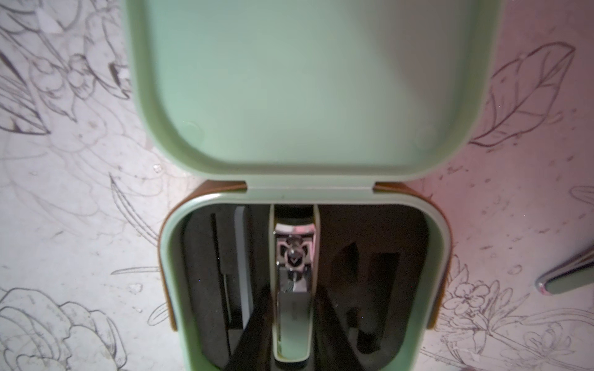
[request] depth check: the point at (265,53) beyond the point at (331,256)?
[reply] no
